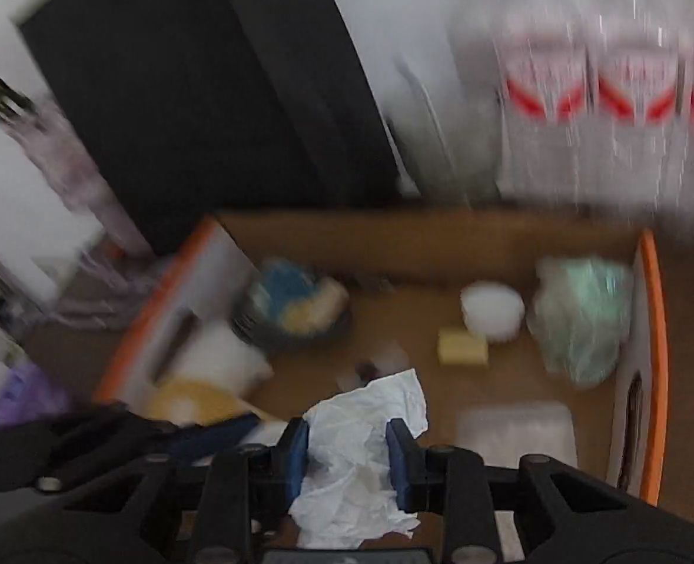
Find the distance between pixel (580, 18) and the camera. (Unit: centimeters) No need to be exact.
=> 20 cm
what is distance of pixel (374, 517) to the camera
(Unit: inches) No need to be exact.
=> 4 in
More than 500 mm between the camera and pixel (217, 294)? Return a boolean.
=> false
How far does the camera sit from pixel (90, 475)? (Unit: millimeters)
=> 136 mm
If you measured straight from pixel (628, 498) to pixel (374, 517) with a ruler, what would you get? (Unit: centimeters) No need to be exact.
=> 7 cm
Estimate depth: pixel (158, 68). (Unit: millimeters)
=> 256 mm
